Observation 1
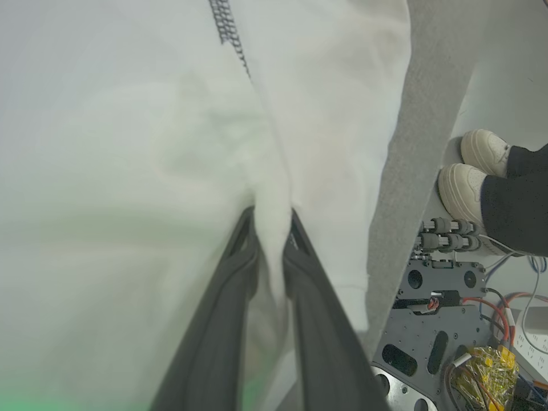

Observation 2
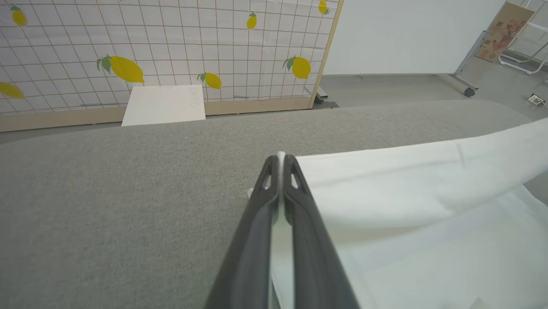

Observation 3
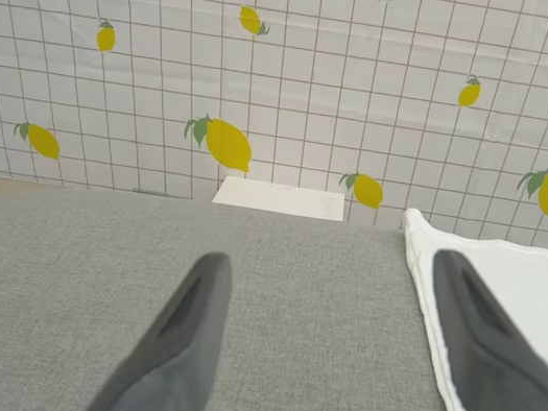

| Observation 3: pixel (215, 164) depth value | 37.4 inches. |
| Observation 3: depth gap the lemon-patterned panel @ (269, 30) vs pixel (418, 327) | 20.7 inches. |
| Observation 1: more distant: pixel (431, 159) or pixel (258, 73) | Pixel (431, 159). |
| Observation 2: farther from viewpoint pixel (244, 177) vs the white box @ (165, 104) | The white box @ (165, 104). |
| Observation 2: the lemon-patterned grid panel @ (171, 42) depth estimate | 24.8 inches. |
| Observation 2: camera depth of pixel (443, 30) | 43.2 inches. |
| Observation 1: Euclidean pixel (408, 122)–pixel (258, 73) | 4.0 inches. |
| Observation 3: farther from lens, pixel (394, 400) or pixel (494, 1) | Pixel (494, 1). |
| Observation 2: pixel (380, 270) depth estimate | 7.0 inches. |
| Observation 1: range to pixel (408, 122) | 7.1 inches. |
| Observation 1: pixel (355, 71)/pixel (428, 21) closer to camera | Pixel (355, 71). |
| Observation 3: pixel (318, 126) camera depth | 34.9 inches. |
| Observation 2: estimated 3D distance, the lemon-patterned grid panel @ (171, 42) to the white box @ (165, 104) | 7.3 inches. |
